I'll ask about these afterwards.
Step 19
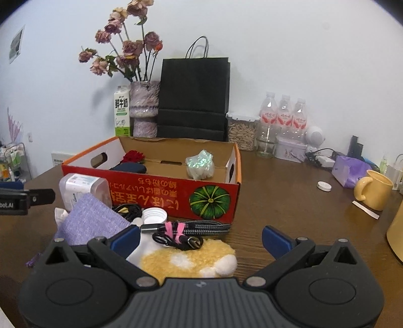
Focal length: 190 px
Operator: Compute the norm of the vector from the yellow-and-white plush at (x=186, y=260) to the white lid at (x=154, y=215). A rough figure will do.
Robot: 13 cm
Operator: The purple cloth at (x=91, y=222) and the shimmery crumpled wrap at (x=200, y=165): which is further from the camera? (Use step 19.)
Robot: the shimmery crumpled wrap
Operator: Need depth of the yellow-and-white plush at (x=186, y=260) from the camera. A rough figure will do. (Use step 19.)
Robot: 15 cm
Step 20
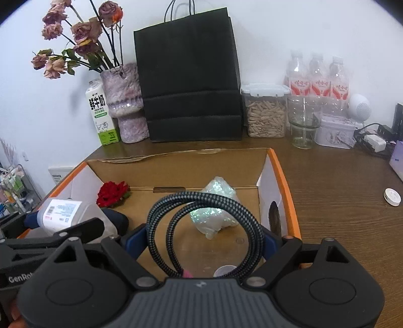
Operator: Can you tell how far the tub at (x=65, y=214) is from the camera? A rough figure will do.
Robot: 14 cm
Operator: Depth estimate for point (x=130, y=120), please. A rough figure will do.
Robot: 51 cm
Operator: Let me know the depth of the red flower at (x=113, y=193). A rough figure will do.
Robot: 29 cm
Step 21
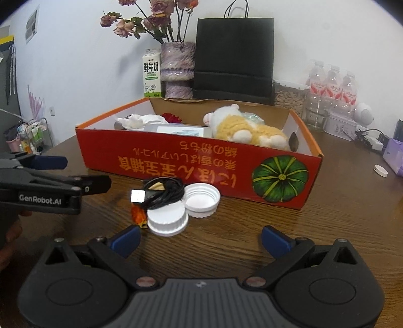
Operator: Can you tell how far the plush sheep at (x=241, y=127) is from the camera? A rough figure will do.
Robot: 22 cm
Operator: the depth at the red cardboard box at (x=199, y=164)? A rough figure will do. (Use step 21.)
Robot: 20 cm
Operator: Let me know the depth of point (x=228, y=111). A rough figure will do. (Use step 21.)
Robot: 27 cm
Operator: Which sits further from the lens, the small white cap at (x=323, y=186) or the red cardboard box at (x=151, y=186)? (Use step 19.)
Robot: the small white cap
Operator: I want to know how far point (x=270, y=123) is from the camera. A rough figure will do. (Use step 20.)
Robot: 42 cm
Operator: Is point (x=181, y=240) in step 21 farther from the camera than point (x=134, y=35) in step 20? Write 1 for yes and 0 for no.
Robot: 0
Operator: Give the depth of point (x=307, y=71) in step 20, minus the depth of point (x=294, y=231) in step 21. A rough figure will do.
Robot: 19 cm
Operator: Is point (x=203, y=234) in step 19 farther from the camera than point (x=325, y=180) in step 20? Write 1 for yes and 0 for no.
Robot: 0
